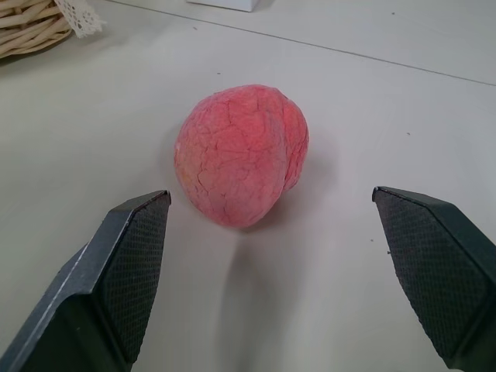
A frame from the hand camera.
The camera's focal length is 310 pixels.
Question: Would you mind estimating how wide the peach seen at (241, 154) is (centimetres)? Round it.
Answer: 6 cm

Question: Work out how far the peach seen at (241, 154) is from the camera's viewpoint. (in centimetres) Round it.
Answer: 12 cm

